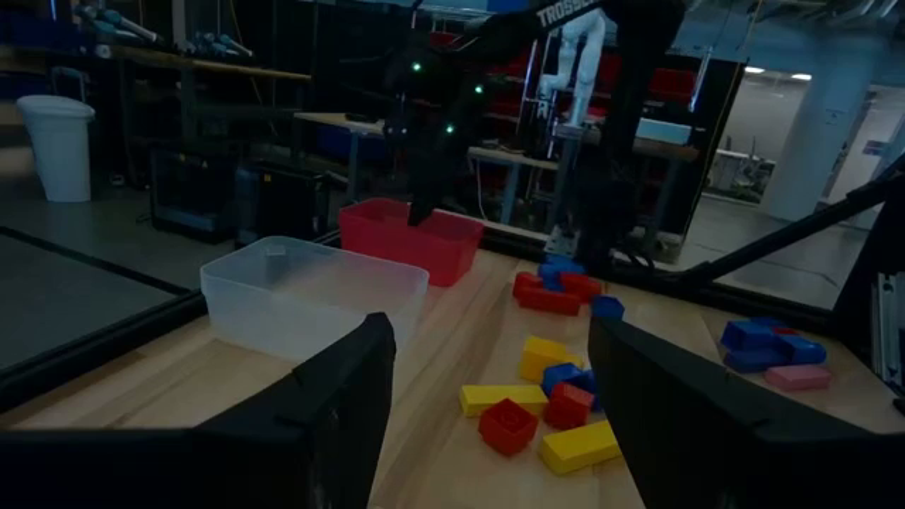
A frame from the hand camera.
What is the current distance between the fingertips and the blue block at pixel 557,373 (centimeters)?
31.1
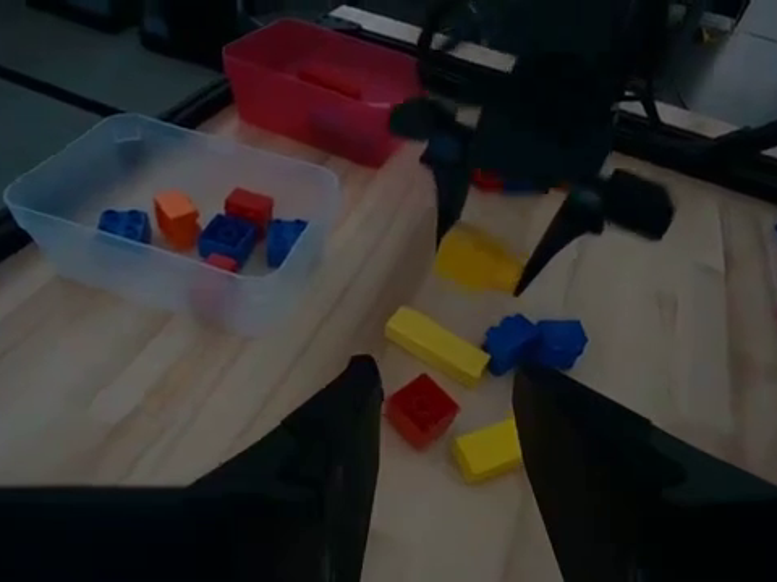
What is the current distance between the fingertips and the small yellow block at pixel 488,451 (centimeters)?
21.6
